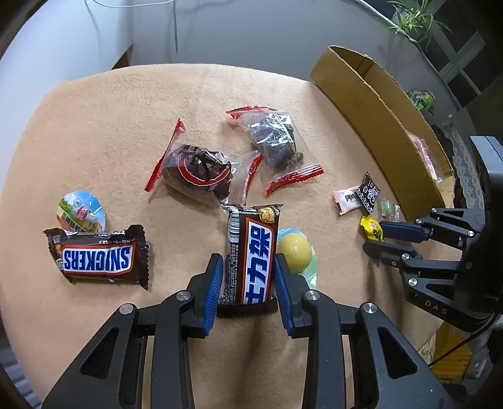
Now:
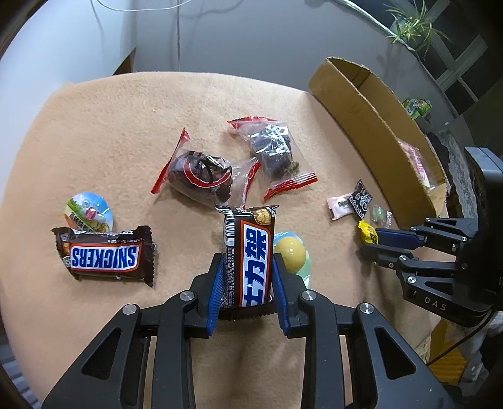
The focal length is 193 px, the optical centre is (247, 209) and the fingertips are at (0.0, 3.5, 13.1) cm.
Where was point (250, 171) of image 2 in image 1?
[251, 166]
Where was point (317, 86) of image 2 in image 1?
[320, 76]
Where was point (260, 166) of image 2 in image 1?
[262, 159]
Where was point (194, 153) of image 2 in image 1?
[189, 147]
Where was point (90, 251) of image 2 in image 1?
[81, 253]
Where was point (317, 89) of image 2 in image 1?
[320, 78]
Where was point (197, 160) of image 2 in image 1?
[193, 156]
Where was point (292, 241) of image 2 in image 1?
[297, 238]
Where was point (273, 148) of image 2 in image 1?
[275, 138]
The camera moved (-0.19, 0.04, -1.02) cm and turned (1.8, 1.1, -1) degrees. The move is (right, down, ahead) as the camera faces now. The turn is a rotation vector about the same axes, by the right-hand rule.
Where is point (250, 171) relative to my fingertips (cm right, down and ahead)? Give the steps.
Same point in image 1: (251, 166)
Lens distortion: small
With the camera's turn undone = (251, 166) rotated by (-1.8, -1.1, 1) degrees = (248, 172)
Disparity in x = 248 - 250 = -2 px, too small to triangulate
Estimated depth ≈ 14.2 cm
Right of the camera = (x - centre x) * depth / focal length = (250 - 247) * 14.2 / 193 = 0.2 cm
Down from the camera = (y - centre y) * depth / focal length = (171 - 209) * 14.2 / 193 = -2.8 cm
Offset = (right, down, depth) - fingertips = (0.2, -2.8, 14.2) - (0.0, 3.5, 13.1) = (0.2, -6.3, 1.1) cm
Would closing now pinch that exact spot? no
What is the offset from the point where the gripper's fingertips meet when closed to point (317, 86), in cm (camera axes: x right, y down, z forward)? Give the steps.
Same point in image 1: (320, 76)
Lens distortion: too large to triangulate
Estimated depth ≈ 21.8 cm
Right of the camera ≈ 9.8 cm
Down from the camera ≈ -17.1 cm
Offset = (right, down, depth) - fingertips = (9.8, -17.1, 21.8) - (0.0, 3.5, 13.1) = (9.8, -20.6, 8.7) cm
Would closing now pinch that exact spot? no
